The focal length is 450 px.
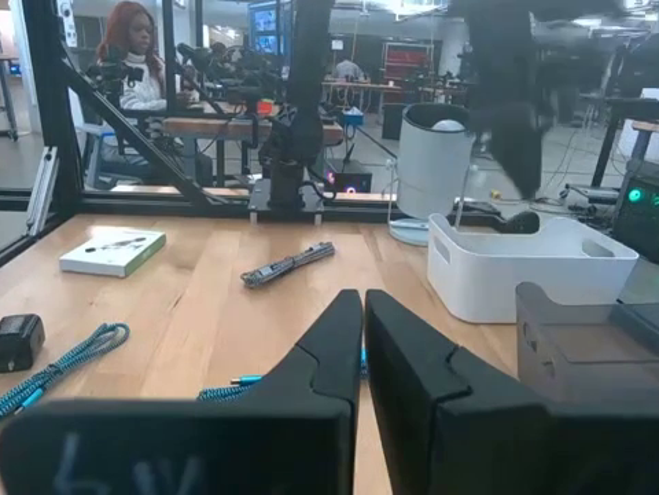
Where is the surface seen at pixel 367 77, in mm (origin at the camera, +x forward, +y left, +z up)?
(3154, -264, 1199)

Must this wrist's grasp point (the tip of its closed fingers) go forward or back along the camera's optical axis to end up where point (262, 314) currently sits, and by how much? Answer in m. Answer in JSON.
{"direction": "forward", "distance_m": 0.358}

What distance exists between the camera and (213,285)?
52.1 cm

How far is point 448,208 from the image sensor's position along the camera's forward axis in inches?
27.09

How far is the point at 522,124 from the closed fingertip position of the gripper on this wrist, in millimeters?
360

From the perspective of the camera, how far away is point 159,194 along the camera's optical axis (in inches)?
30.34

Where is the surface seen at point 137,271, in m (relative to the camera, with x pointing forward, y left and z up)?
(0.544, 0.237, -0.030)

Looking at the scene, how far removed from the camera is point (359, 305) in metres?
0.097

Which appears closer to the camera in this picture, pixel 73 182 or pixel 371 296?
pixel 371 296

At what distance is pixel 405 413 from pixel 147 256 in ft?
1.822

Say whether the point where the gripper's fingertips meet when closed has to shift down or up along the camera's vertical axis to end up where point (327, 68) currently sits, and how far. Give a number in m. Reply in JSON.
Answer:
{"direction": "up", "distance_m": 0.286}

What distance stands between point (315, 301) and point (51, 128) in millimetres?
509

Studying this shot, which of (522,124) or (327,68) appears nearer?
(522,124)

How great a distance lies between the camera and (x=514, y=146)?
41.7cm

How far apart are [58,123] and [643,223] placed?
142.74 inches

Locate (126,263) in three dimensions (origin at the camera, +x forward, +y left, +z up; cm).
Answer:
(51.7, 23.9, -1.9)

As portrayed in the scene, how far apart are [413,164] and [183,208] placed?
38.2 centimetres

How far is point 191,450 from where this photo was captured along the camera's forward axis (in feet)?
0.115

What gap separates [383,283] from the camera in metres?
0.555

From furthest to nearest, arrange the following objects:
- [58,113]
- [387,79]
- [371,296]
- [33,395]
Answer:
[387,79] → [58,113] → [33,395] → [371,296]

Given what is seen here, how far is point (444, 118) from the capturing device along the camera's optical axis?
65.2 cm

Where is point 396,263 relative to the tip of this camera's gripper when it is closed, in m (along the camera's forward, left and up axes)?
(0.510, -0.084, -0.003)

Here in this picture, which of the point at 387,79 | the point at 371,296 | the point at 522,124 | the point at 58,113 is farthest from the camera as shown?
the point at 387,79

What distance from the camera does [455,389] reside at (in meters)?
0.062

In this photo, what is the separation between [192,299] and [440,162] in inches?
15.15

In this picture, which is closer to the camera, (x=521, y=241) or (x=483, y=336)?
(x=483, y=336)

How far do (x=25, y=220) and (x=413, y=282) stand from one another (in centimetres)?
59.7
